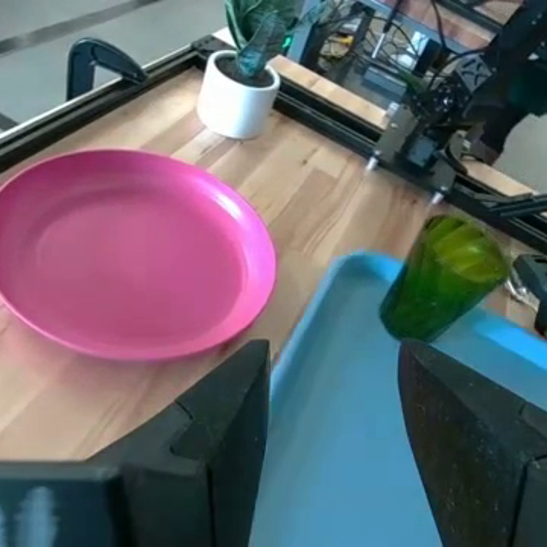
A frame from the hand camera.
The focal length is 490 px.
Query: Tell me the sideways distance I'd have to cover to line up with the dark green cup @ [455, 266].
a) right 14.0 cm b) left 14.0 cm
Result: a
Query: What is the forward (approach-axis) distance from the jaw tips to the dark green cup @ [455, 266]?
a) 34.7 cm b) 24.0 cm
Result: a
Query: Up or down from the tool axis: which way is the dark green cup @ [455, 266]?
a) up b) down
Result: b
